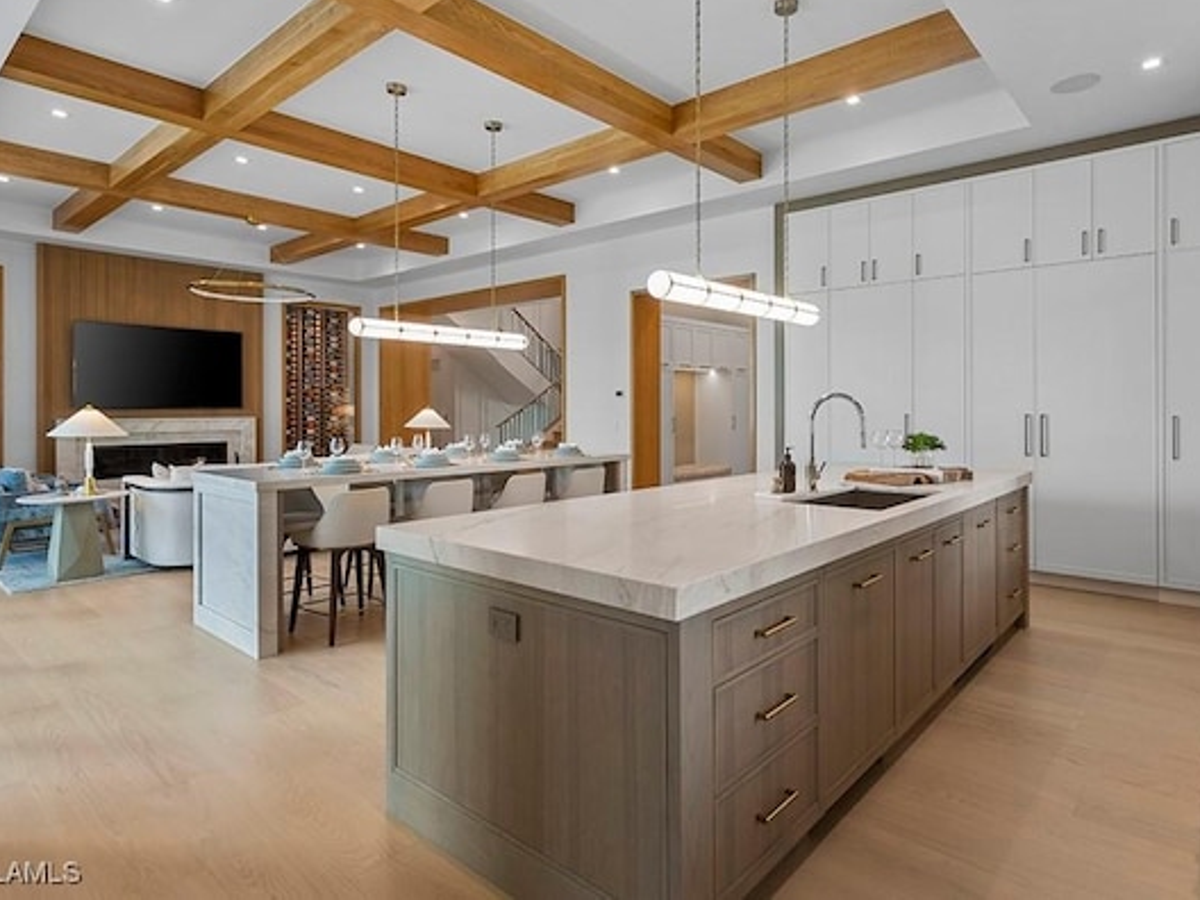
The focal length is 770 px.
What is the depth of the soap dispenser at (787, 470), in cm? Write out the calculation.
Opposite edges: (786, 446), (786, 493)
Actual span ≈ 19.4 cm
Span in the image = 493 - 446 = 47 px
Depth = focal length * actual span / span in the image = 770 * 19.4 / 47 = 317.8 cm
